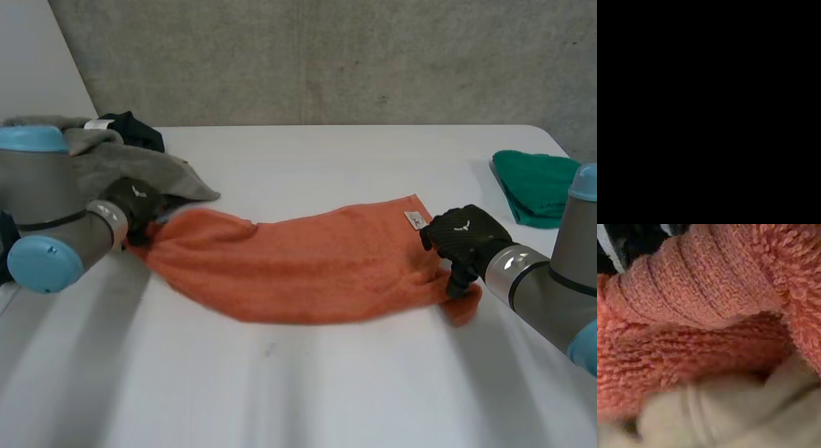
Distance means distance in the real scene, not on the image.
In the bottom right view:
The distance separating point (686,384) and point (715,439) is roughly 17 mm.
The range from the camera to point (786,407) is 109 mm.
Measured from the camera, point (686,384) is 115 mm away.
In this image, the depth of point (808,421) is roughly 108 mm.
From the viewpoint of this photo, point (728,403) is 112 mm away.
